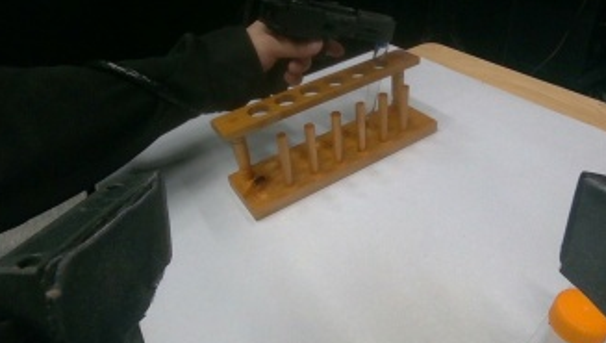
Question: The orange-capped tube at (577, 325) or the spot at pixel (549, 58), which one's closer?
Answer: The orange-capped tube at (577, 325).

Question: Please report the distance between the lens and the spot at pixel (488, 316).
Answer: Its depth is about 0.283m.

Question: Tell me if the spot at pixel (149, 152) is nearer to the camera than 1m.
Answer: yes

